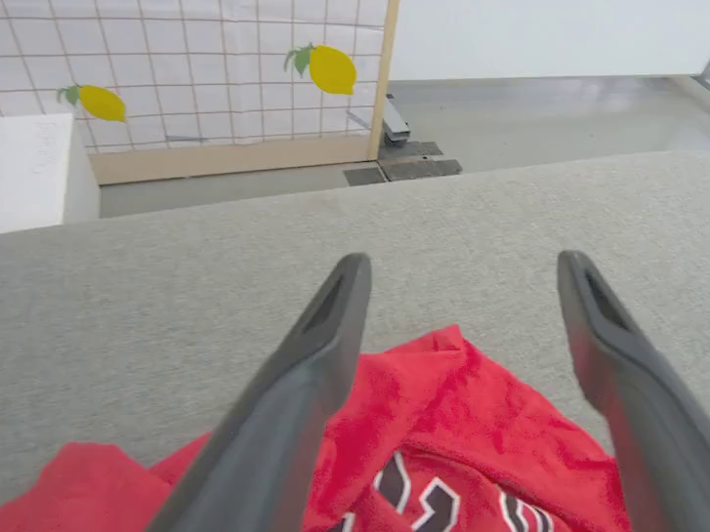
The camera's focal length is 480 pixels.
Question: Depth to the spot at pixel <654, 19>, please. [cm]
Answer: Estimated at 111.3 cm.

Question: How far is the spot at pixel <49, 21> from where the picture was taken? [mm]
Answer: 629 mm, roughly.

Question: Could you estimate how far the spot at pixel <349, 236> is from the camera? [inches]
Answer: Estimated at 13.0 in.

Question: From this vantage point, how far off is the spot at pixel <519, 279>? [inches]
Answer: About 12.4 in.

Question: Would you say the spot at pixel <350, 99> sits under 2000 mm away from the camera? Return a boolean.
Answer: true

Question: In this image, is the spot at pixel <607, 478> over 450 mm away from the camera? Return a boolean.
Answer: false

